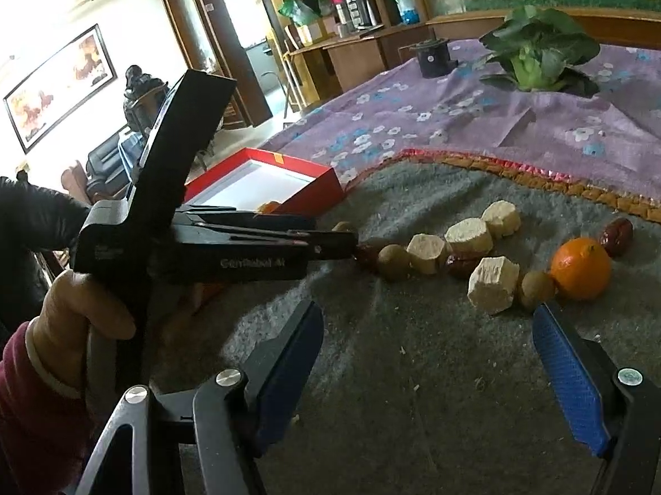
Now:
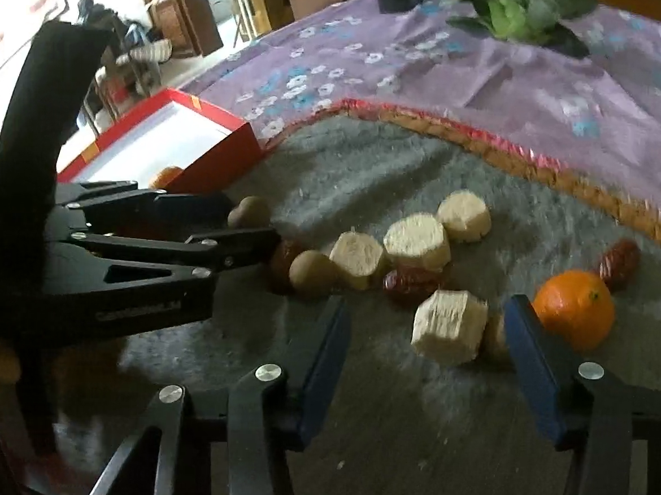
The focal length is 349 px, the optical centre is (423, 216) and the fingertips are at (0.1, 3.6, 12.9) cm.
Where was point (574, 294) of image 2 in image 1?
[578, 250]
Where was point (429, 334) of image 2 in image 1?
[479, 283]
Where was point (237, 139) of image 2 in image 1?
[322, 181]
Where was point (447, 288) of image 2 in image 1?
[490, 256]
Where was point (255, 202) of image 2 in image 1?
[344, 225]
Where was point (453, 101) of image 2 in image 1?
[489, 144]
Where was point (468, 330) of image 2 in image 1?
[505, 279]
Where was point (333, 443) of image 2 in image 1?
[411, 375]
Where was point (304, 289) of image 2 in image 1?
[387, 272]
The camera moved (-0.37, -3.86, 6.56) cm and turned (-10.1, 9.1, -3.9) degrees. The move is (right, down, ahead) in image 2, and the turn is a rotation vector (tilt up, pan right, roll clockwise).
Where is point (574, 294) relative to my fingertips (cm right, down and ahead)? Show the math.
In image 1: (578, 250)
Lens distortion: significant, but it mostly cancels in the depth
Without the rotation = (578, 250) rotated by (10.1, -9.1, 3.9) degrees = (515, 196)
Shift in y = 196 - 294 = -98 px
Pixels from centre = 196 - 216 = -20 px
Depth = (focal length · move down - pixels from centre · move ahead) / shift = (349 · (-3.86) - (-20) · 6.56) / (-98) = (-1347.14 - (-131.2)) / (-98) = -1215.94 / (-98) = 12.4 cm
Right of the camera ≈ 5.9 cm
Down from the camera ≈ 3.0 cm
Offset = (right, down, depth) - fingertips = (5.9, 3.0, 12.4) - (0.1, 3.6, 12.9) = (5.8, -0.6, -0.5) cm
If I closed now, would that point be between the fingertips? no
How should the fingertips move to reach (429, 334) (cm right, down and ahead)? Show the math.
In image 1: (479, 283)
Lens distortion: small
Without the rotation = (479, 283) rotated by (10.1, -9.1, 3.9) degrees = (420, 222)
Shift in y = 222 - 334 = -112 px
Pixels from centre = 222 - 216 = 6 px
Depth = (focal length · move down - pixels from centre · move ahead) / shift = (349 · (-3.86) - 6 · 6.56) / (-112) = (-1347.14 - 39.36) / (-112) = -1386.5 / (-112) = 12.4 cm
Right of the camera ≈ 0.2 cm
Down from the camera ≈ 4.4 cm
Offset = (right, down, depth) - fingertips = (0.2, 4.4, 12.4) - (0.1, 3.6, 12.9) = (0.1, 0.8, -0.5) cm
If I closed now, would that point be between the fingertips? yes
